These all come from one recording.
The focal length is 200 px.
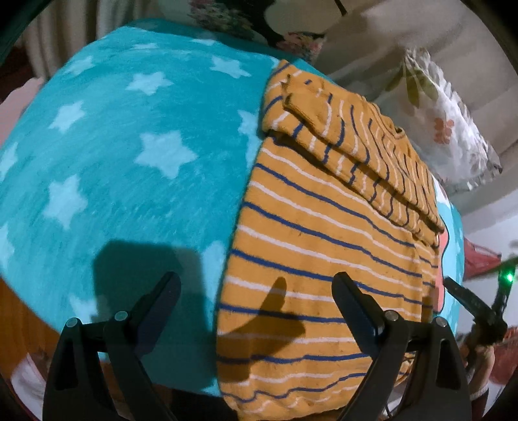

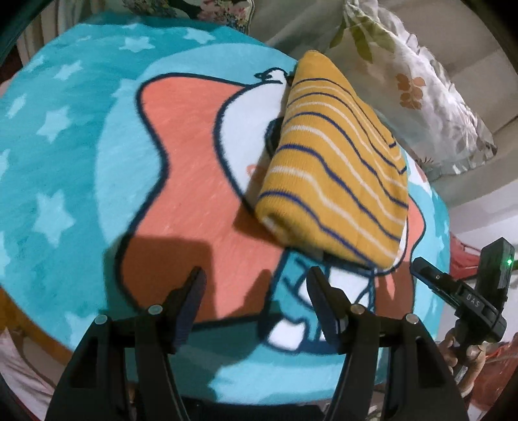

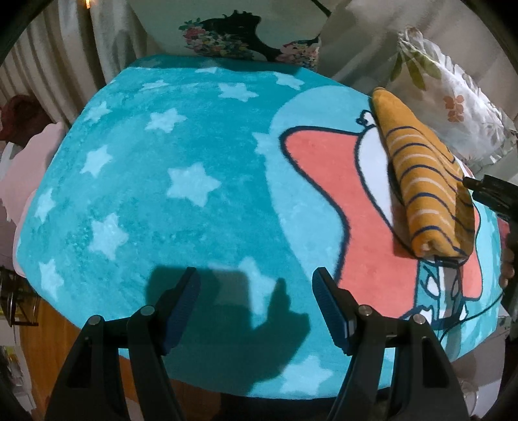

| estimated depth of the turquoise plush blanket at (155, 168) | 20 cm |
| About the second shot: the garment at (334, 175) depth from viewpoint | 16 cm |
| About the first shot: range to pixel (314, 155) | 19 cm |
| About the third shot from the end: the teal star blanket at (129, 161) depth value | 13 cm |
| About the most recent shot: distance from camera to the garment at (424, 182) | 17 cm |
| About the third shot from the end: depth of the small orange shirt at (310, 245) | 17 cm |
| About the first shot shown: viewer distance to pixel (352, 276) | 18 cm |
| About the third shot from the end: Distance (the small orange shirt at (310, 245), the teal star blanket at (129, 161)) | 17 cm |
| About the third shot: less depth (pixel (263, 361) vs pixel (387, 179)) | pixel (263, 361) |
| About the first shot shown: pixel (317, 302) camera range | 16 cm |
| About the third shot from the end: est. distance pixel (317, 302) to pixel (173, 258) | 12 cm |
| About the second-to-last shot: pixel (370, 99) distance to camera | 30 cm |
